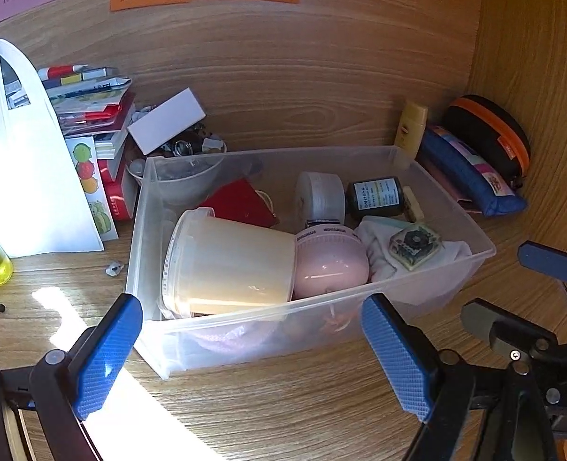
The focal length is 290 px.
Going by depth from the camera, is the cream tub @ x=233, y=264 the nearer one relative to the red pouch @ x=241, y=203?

Yep

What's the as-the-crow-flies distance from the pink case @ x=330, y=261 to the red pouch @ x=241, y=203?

The pink case @ x=330, y=261 and the red pouch @ x=241, y=203 are 86mm apart.

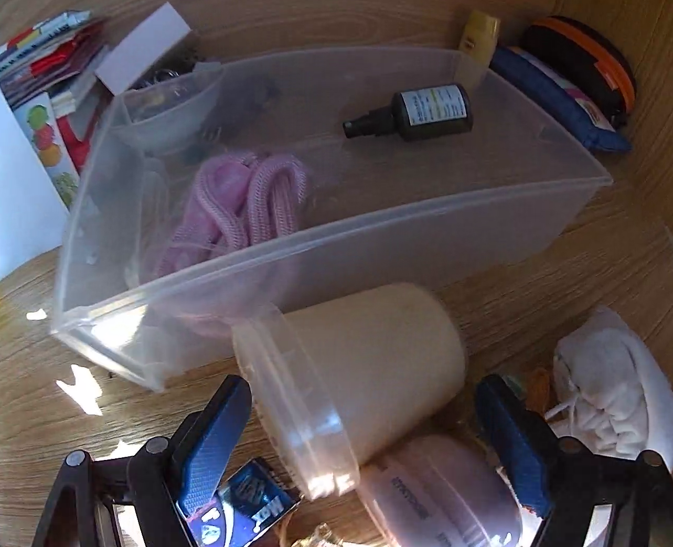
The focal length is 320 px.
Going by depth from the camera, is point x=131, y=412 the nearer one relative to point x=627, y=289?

Yep

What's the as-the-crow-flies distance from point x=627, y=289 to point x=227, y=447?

Point x=627, y=289 and point x=227, y=447 are 270mm apart.

